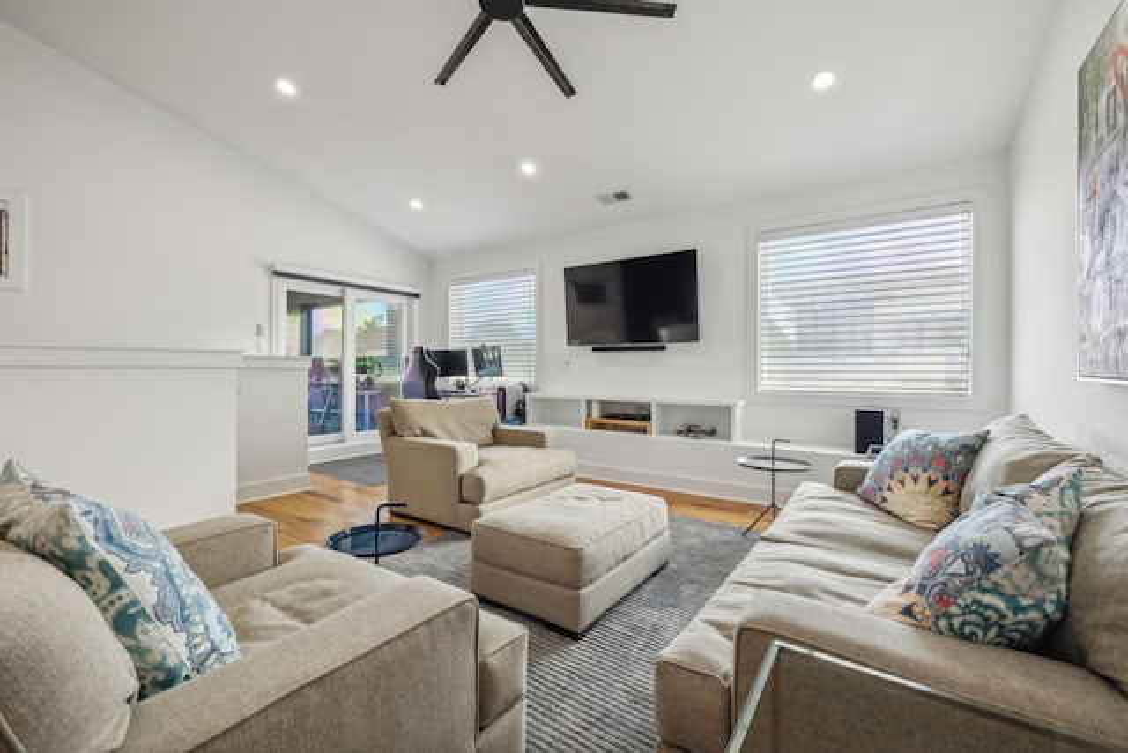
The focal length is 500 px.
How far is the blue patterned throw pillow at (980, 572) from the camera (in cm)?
86.1
